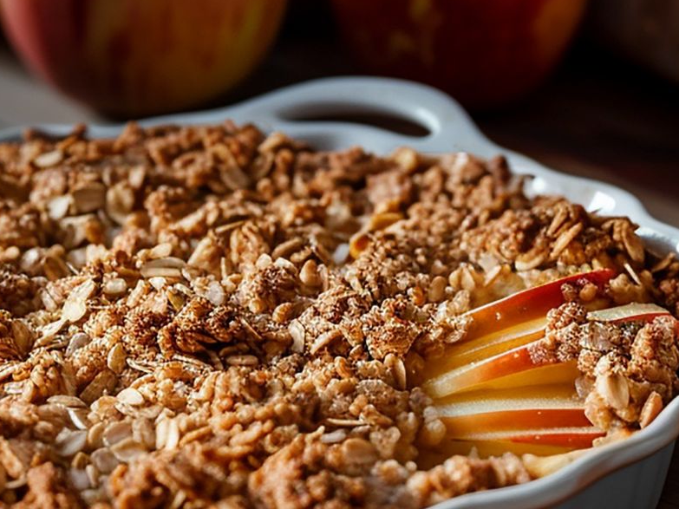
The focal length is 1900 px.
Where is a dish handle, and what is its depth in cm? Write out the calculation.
Pixel: (368, 107)
Edges: (230, 107), (492, 145)
Size in pixels = sqrt((492 - 230)^2 + (145 - 107)^2) = 265 px
True size: about 6.8 cm
Depth = focal length * true size / size in pixels = 1900 * 6.8 / 265 = 48.8 cm
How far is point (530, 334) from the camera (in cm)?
39.6
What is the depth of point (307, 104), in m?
0.490
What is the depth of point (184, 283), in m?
0.412
